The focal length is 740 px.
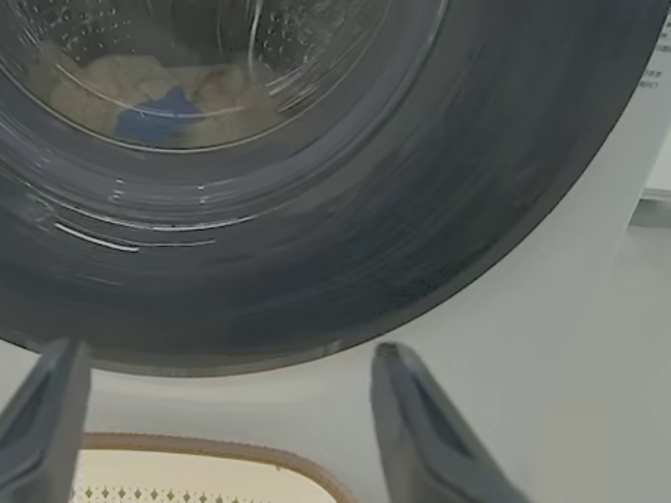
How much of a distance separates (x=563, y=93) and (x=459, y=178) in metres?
0.067

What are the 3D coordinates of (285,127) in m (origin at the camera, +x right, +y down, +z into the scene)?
(-0.032, -0.076, 0.451)

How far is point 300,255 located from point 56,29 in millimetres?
200

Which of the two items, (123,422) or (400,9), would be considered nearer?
(400,9)

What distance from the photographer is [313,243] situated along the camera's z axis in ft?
1.434

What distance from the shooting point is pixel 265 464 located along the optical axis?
0.531m

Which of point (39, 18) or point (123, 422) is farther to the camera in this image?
point (123, 422)

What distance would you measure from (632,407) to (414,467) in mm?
891

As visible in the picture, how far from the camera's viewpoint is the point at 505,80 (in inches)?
15.34

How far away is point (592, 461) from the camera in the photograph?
807 millimetres

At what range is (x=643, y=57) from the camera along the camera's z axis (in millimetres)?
373

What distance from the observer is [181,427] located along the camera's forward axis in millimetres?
542

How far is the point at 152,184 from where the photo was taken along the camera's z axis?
461 mm

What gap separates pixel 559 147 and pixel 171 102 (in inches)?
8.88

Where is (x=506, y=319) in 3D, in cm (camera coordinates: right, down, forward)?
(11.3, 4.7, 51.0)

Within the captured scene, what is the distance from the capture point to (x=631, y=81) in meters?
0.379

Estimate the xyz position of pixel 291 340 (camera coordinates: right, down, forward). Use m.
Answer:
(-0.028, 0.056, 0.449)

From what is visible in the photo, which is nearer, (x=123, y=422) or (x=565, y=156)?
(x=565, y=156)

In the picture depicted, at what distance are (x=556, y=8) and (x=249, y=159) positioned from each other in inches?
7.60

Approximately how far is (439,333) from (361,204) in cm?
12.9

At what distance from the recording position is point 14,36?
41.1 cm
